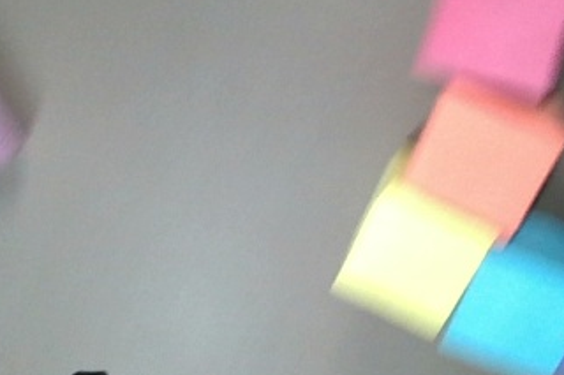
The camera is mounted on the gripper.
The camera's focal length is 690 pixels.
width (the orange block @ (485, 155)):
6.0 centimetres
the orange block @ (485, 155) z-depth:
31.2 centimetres
